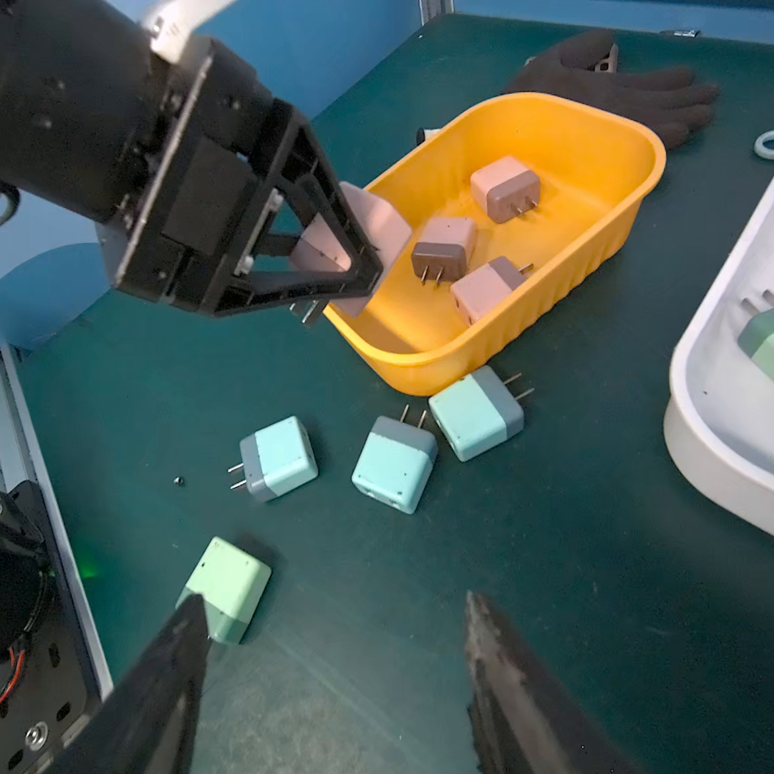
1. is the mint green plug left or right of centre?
Left.
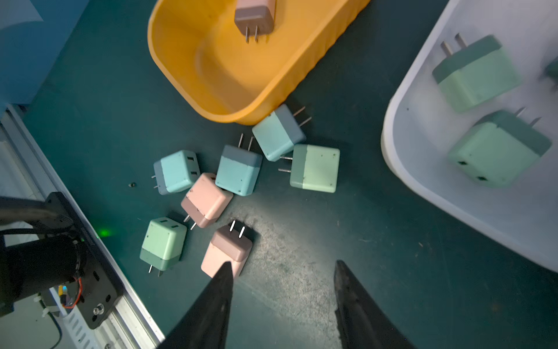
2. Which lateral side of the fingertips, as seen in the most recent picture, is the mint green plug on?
Right.
